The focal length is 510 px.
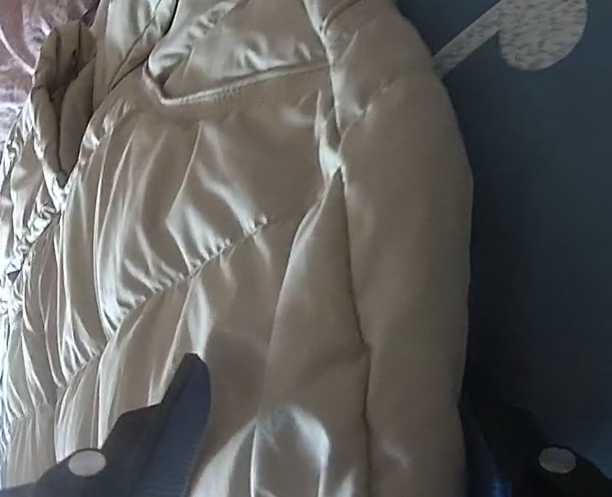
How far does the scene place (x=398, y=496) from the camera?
0.08 meters

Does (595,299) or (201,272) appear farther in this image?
(201,272)

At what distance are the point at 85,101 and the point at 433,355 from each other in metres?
0.31

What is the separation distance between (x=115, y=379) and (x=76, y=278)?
84 mm

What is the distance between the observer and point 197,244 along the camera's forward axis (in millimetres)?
154

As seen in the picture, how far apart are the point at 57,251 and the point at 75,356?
0.239 ft

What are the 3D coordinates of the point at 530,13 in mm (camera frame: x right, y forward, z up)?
(62, 121, 66)

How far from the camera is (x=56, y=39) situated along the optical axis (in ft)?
1.02

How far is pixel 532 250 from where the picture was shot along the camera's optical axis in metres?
0.11

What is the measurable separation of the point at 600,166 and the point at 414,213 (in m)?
0.05

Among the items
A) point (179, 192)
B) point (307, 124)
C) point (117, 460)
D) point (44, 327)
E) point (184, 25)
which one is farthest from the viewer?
point (44, 327)

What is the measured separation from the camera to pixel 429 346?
9.2 centimetres

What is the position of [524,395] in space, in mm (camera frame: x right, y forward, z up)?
(50, 105, -34)

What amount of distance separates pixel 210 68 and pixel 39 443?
258 millimetres

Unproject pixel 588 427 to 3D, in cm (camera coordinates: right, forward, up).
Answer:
(6.0, 9.1, -3.9)

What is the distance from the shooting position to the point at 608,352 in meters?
0.09

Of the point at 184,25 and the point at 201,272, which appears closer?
the point at 201,272

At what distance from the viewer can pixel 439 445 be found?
0.09 meters

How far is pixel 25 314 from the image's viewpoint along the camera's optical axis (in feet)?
1.01

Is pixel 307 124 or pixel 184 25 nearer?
pixel 307 124

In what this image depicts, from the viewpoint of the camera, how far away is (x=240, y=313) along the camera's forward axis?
0.425ft

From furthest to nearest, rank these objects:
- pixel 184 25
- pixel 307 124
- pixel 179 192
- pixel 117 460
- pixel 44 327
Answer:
pixel 44 327 → pixel 184 25 → pixel 179 192 → pixel 307 124 → pixel 117 460

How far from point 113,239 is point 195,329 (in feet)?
0.25
